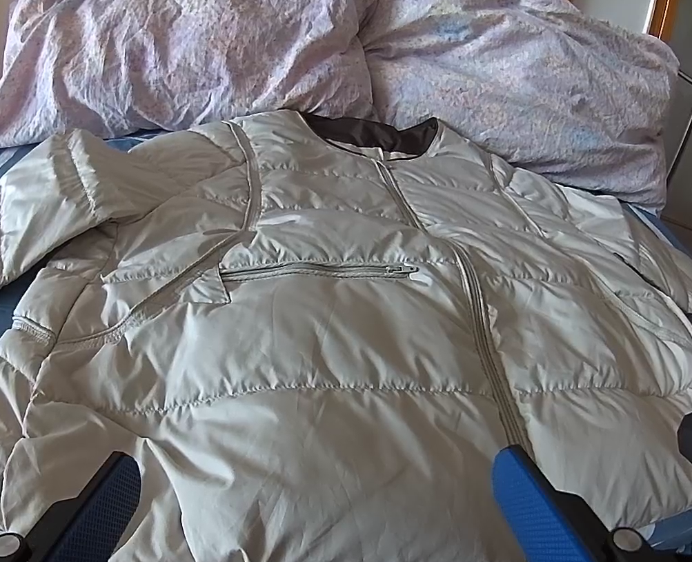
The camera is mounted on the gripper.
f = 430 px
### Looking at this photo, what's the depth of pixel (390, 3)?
~0.535 metres.

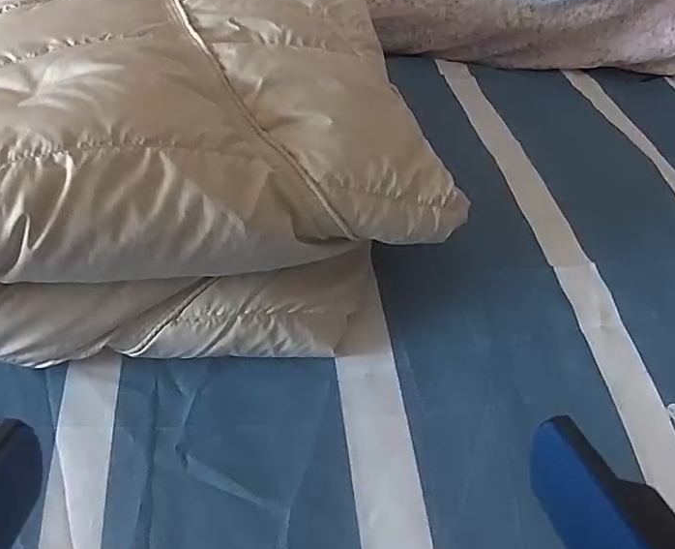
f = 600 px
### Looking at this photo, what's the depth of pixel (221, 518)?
~0.222 metres.

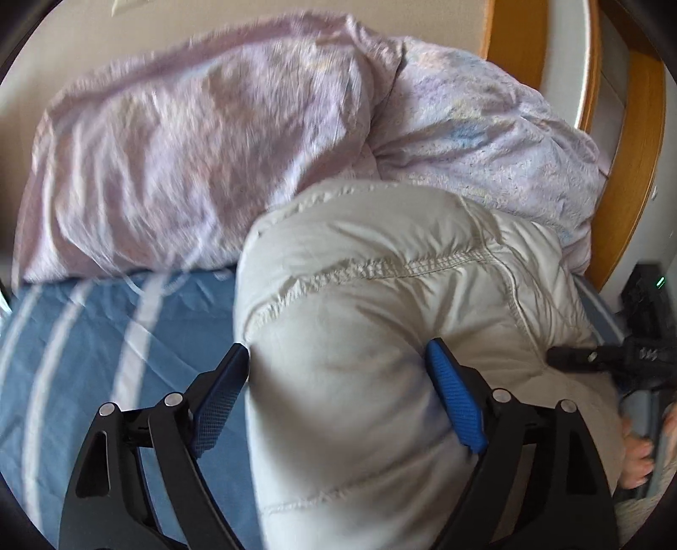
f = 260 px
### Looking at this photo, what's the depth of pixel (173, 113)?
~0.199 metres.

